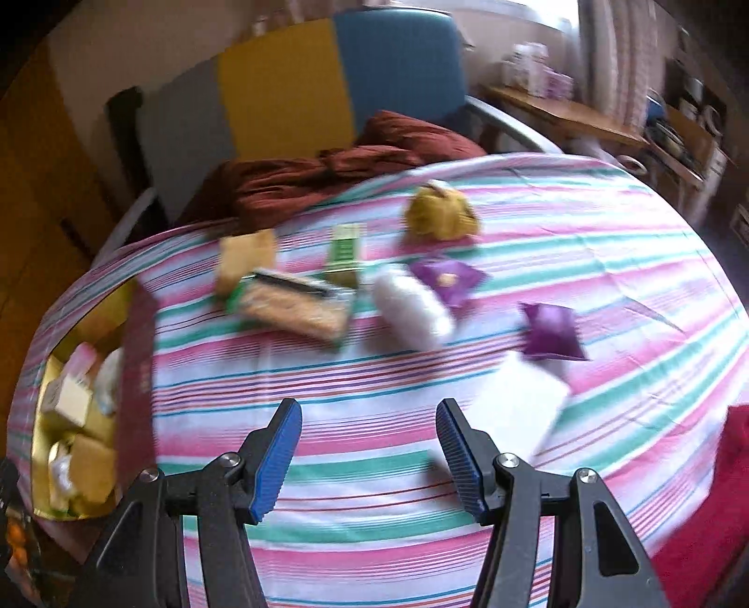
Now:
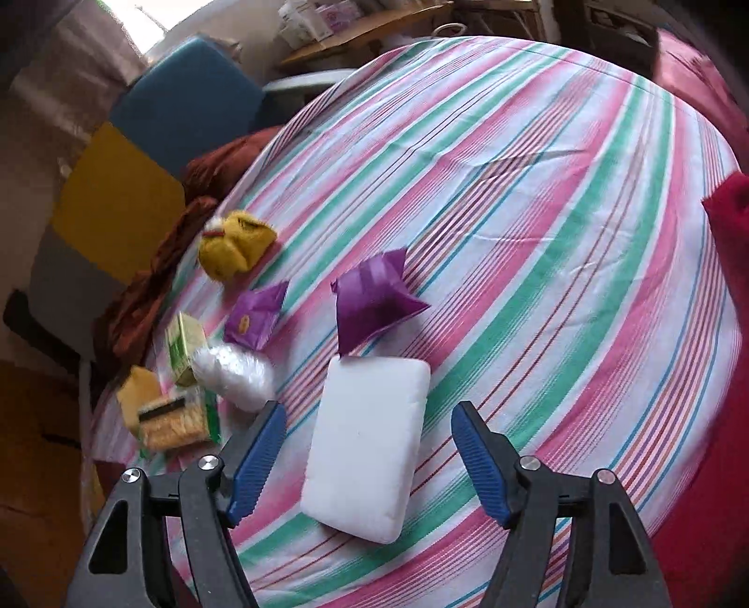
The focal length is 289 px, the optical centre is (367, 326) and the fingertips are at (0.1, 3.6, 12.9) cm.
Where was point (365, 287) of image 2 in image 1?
[563, 324]
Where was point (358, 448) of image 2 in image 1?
[514, 419]
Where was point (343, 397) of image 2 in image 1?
[515, 379]
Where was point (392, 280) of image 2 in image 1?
[576, 329]
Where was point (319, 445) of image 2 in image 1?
[485, 401]
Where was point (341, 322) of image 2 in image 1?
[537, 332]
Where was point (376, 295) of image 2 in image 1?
[566, 333]
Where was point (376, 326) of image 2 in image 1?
[553, 350]
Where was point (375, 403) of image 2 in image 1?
[536, 396]
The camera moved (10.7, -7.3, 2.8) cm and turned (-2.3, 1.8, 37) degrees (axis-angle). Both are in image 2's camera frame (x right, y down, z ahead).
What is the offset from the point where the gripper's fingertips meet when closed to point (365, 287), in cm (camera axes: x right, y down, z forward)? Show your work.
Same point in image 1: (563, 324)
Lens distortion: too large to triangulate
Estimated depth: about 15.3 cm
Right of the camera = (x - centre x) * depth / focal length = (365 - 367) * 15.3 / 289 = -0.1 cm
Down from the camera = (y - centre y) * depth / focal length = (287 - 326) * 15.3 / 289 = -2.1 cm
Offset = (right, down, depth) - fingertips = (-0.1, -2.1, 15.3) - (0.1, 3.6, 12.9) = (-0.2, -5.7, 2.4) cm
Between the fingers? no
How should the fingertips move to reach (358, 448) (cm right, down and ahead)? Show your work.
Same point in image 1: (514, 419)
Lens distortion: too large to triangulate
Estimated depth: about 13.7 cm
Right of the camera: about -0.5 cm
Down from the camera: about 6.2 cm
Offset = (right, down, depth) - fingertips = (-0.5, 6.2, 13.7) - (0.1, 3.6, 12.9) = (-0.6, 2.6, 0.8) cm
Between the fingers? no
